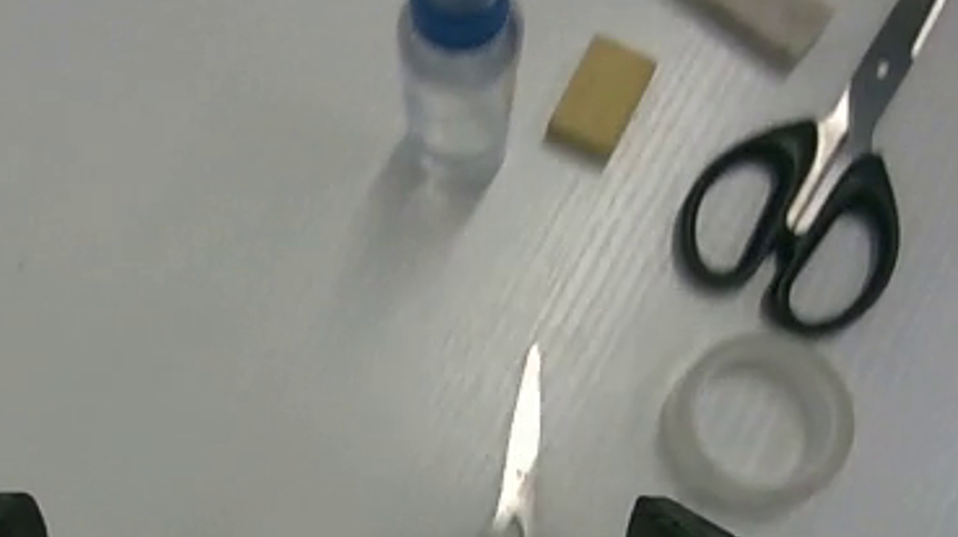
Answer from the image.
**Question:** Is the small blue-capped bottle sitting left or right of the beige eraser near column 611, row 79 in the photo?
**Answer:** Left

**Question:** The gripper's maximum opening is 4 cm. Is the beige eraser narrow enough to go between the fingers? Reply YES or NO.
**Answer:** YES

